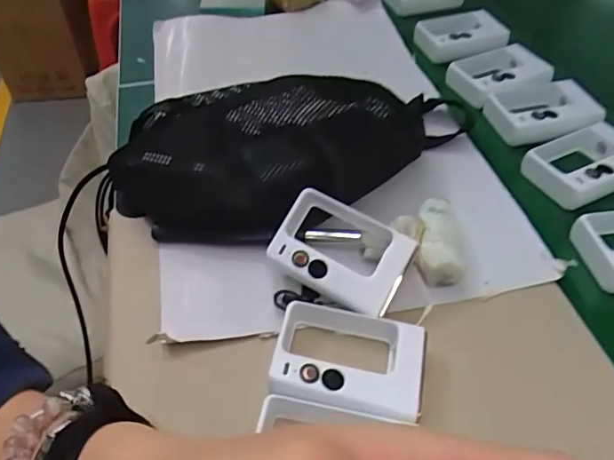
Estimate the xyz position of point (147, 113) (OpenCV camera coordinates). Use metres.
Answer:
(-0.151, -0.111, 0.478)

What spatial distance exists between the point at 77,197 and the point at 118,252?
0.06m

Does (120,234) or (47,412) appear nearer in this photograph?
(47,412)

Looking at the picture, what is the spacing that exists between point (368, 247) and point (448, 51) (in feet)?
1.24

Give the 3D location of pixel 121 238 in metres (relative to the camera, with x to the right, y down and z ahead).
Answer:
(-0.171, 0.008, 0.461)

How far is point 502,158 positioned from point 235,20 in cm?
43.7

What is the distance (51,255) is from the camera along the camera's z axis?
53.84 inches

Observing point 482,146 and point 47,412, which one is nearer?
point 47,412

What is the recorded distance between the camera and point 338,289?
1.228ft

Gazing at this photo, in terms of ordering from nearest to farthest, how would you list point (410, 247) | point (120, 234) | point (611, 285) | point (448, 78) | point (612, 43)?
point (410, 247)
point (611, 285)
point (120, 234)
point (448, 78)
point (612, 43)

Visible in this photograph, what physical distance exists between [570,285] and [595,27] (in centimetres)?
68.9

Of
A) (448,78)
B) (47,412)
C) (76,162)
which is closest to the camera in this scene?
(47,412)

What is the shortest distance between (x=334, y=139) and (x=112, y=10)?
5.017ft

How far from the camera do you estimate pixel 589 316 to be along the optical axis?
0.43 m

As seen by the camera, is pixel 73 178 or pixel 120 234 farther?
pixel 73 178

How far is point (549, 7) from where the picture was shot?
85.5cm

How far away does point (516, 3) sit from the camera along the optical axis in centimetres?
80.8

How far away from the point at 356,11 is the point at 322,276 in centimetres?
51.8

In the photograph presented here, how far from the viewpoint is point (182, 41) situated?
2.586 ft

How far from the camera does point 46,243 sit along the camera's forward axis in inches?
54.32

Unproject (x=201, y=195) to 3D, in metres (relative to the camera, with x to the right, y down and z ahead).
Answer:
(-0.086, -0.028, 0.413)

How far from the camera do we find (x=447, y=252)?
39.3cm

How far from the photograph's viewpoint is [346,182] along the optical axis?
43.5 centimetres
